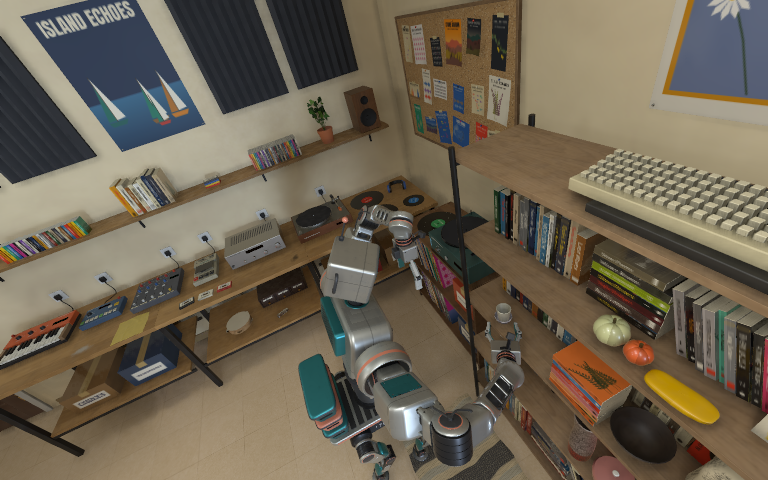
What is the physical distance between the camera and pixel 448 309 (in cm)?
237.2

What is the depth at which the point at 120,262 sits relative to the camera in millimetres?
2410

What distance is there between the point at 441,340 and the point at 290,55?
2.301 metres

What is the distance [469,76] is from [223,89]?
1587mm

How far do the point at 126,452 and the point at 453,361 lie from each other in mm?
2438

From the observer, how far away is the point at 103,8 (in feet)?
5.735

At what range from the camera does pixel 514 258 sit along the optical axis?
3.778 feet

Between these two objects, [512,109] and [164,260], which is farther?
[164,260]

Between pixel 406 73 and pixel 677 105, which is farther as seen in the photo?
pixel 406 73

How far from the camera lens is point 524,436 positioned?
5.344ft

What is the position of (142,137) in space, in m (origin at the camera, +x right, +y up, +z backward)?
(-1.594, 0.676, -2.090)

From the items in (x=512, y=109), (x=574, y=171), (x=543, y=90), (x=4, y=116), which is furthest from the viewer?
(x=4, y=116)

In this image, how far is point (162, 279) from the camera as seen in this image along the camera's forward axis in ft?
7.854

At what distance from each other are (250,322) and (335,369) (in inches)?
31.52

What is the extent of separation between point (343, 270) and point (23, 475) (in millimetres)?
3229

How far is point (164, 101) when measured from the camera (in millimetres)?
2047

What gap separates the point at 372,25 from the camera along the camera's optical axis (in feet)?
7.554

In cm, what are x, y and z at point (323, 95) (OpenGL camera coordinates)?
(-45.8, 109.5, -240.0)

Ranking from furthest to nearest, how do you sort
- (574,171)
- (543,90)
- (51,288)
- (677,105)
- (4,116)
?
(51,288)
(4,116)
(543,90)
(677,105)
(574,171)

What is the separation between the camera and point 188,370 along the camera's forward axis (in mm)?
2354

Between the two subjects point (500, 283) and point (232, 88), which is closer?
point (500, 283)

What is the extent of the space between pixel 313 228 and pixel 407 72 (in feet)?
4.308

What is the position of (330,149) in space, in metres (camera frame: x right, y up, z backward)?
(-0.442, 0.748, -2.619)
